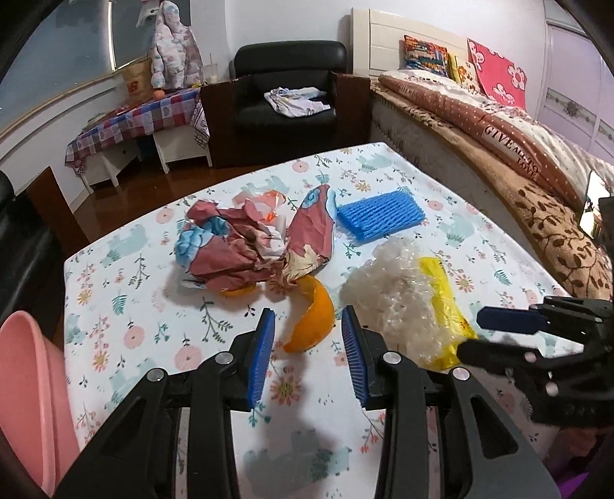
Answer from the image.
### Which is farther from the spot the photo was taken from, the floral tablecloth located at column 126, row 319 or the checked side table located at column 142, row 119?
The checked side table

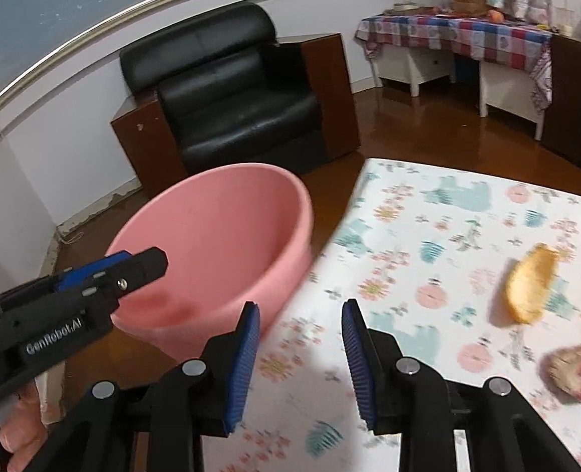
### Which is farther from the spot the photo was taken from, the orange peel located at column 531, row 288 or the bin located at column 225, row 233?
The bin

